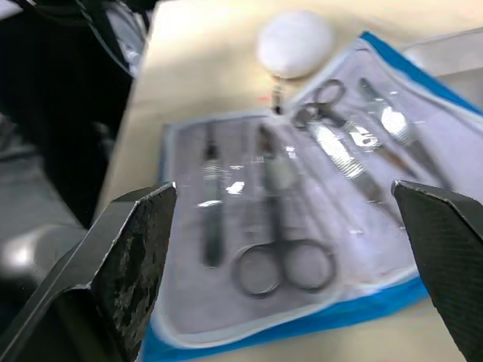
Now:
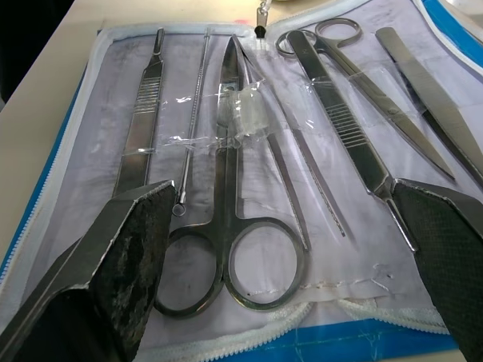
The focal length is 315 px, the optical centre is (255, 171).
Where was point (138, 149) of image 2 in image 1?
[220, 203]
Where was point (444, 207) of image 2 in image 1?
on the gripper
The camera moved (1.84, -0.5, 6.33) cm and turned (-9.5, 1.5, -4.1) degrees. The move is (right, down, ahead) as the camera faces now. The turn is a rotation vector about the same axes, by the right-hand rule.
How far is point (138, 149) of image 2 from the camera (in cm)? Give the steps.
In image 1: (220, 203)
Lens distortion: small
Corrected for the turn = (220, 203) rotated by (9.5, -1.5, 4.1) degrees = (211, 148)
Parallax in x = 211 − 138 = 73 px
Pixels from centre = 211 − 255 = -44 px
Depth = (focal length × move right − pixels from centre × move ahead) ÷ parallax = (315 × 1.84 − (-44) × 6.33) ÷ 73 = (579.6 − (-278.52)) ÷ 73 = 858.12 ÷ 73 = 11.8 cm
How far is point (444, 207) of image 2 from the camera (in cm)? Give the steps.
In image 1: it moves with the camera, so can't triangulate
Depth by eye ≈ 7.4 cm
